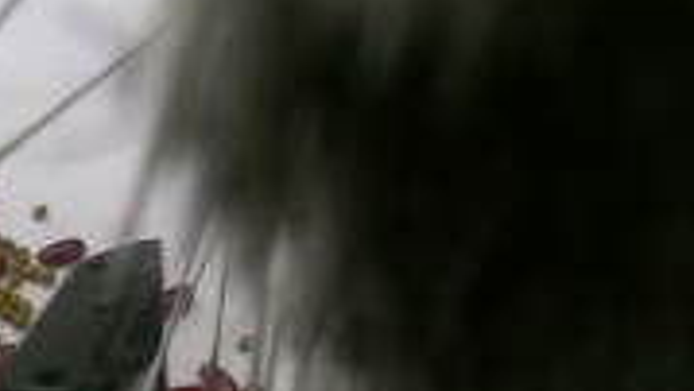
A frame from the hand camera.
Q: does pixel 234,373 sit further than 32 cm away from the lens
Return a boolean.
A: false
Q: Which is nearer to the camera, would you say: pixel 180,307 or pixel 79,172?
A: Pixel 180,307 is closest.
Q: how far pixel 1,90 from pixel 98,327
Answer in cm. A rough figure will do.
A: About 28 cm, straight-line.
